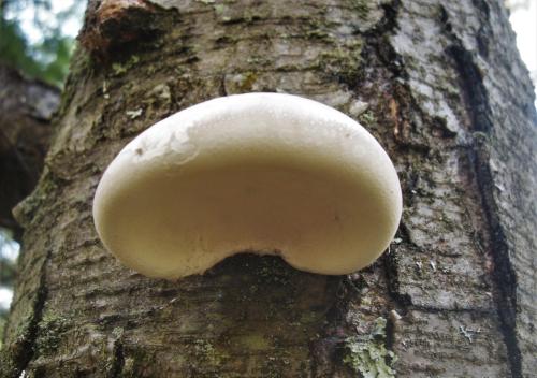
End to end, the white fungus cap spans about 15 centimeters.
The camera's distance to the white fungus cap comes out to 40 centimeters.
